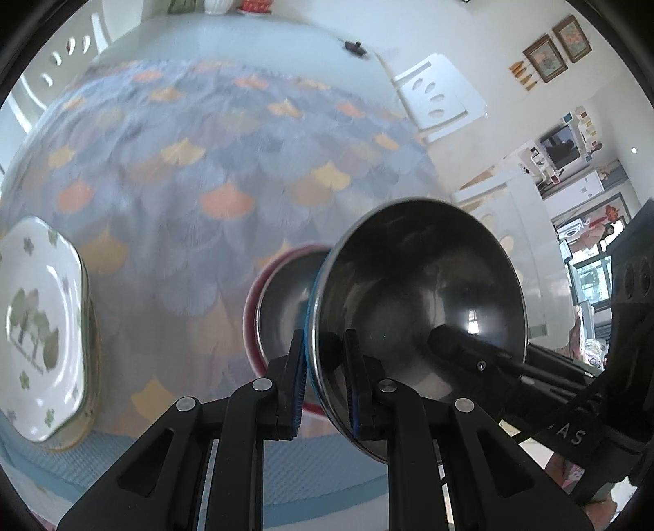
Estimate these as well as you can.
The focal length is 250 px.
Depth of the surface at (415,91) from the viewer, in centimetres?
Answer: Around 59.9 cm
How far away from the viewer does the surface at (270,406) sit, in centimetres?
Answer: Around 7.2 cm
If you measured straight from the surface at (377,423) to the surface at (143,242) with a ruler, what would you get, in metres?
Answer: Around 0.239 m
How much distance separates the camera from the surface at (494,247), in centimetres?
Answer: Around 11.8 cm
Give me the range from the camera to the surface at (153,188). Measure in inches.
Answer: Around 8.3 in
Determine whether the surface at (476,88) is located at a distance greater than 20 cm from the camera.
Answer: Yes
